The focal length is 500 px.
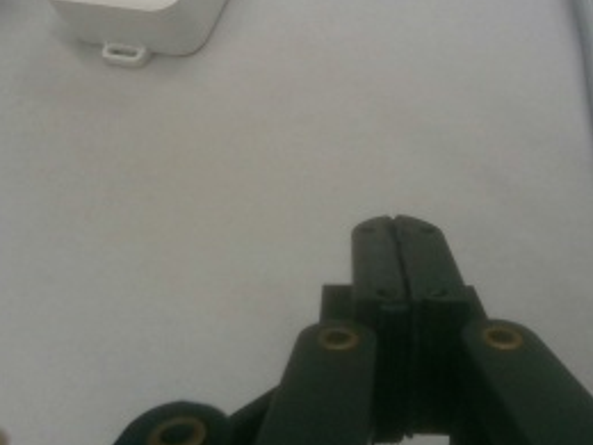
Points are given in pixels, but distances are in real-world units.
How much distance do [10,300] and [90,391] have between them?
52mm

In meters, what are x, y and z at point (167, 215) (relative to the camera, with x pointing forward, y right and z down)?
(0.203, -0.050, -0.003)

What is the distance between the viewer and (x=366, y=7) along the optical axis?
0.747ft

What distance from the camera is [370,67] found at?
21.3cm

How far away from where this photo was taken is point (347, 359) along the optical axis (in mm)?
67

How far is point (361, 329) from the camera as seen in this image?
7.3 centimetres

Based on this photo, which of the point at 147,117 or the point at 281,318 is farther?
the point at 147,117

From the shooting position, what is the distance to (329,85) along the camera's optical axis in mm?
214

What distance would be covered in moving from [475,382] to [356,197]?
129 mm

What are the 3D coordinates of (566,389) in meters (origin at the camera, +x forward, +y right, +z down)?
(0.057, 0.033, 0.020)

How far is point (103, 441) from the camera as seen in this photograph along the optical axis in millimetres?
172

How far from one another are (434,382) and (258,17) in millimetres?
206

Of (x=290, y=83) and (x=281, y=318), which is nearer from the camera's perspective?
(x=281, y=318)

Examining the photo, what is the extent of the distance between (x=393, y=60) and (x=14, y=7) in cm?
20.2

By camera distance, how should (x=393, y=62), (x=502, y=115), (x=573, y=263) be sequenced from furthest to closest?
(x=393, y=62) > (x=502, y=115) > (x=573, y=263)

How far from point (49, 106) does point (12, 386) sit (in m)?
0.124

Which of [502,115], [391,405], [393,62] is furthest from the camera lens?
[393,62]

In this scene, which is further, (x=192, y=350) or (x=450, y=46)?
(x=450, y=46)

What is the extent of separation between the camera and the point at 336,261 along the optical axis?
0.593ft

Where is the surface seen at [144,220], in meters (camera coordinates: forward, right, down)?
(0.204, -0.059, -0.001)

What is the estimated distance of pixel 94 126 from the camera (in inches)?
9.01

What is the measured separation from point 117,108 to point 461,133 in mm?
151

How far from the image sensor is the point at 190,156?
21.2 centimetres
